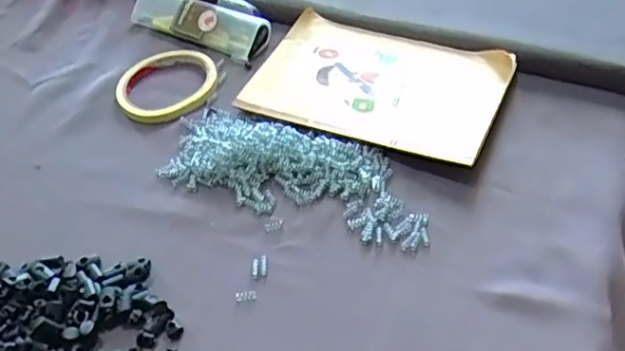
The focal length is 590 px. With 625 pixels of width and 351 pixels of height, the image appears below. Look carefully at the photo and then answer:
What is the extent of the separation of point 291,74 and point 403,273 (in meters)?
0.225

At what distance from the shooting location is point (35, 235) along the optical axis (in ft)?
1.413

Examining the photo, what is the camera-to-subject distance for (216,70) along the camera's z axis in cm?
55.0

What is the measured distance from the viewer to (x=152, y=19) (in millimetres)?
620

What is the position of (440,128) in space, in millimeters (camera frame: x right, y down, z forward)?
(101, -37, 467)

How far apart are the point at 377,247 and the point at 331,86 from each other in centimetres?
17.0

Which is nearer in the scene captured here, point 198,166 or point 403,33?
point 198,166

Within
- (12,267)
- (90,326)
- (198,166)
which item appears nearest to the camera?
(90,326)

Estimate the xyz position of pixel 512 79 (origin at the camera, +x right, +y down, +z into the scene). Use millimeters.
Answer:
(170, -82, 500)

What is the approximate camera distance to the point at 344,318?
14.58 inches

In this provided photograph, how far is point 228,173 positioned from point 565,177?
25.7cm

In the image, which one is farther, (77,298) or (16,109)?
(16,109)

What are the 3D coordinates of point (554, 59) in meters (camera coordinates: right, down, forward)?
(0.210, -0.101, 0.512)

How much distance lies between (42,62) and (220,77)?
0.644ft

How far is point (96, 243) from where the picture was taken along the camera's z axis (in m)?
0.419

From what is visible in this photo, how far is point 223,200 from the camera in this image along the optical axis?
0.447 metres

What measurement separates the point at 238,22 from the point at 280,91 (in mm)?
118

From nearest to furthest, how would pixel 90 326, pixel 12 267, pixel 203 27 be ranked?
pixel 90 326
pixel 12 267
pixel 203 27

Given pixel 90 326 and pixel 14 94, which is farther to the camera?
pixel 14 94

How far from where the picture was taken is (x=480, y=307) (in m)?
0.370

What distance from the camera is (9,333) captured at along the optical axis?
1.184 feet

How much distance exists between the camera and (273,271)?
39.6 cm

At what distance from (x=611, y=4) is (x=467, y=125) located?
35.0 cm
